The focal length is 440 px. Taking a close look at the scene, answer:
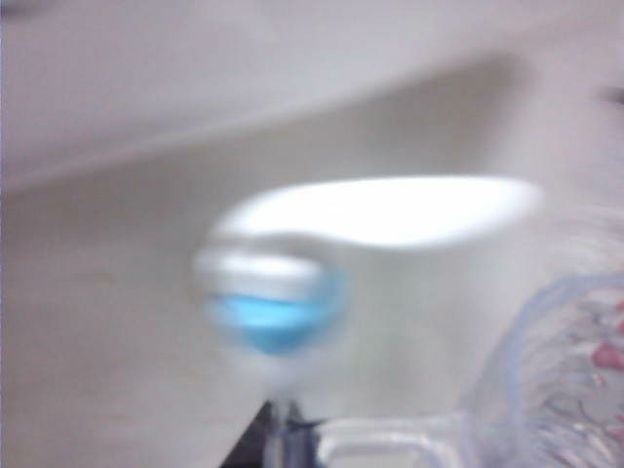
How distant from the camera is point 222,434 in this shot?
17.2 centimetres

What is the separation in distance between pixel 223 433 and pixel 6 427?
0.235ft

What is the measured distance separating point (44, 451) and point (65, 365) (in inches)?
1.39

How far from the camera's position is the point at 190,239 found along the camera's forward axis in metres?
0.134

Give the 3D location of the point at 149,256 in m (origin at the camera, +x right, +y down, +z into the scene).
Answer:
(-0.050, 0.006, 0.131)

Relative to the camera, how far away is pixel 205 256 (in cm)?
13.8

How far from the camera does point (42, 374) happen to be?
5.25 inches

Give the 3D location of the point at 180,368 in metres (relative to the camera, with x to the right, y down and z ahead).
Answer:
(-0.048, 0.046, 0.154)

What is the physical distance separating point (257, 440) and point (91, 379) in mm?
85

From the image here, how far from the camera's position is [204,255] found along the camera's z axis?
5.43 inches

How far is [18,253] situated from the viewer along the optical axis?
0.117 m

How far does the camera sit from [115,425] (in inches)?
6.00

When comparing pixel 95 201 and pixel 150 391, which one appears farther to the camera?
pixel 150 391

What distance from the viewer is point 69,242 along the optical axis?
121mm

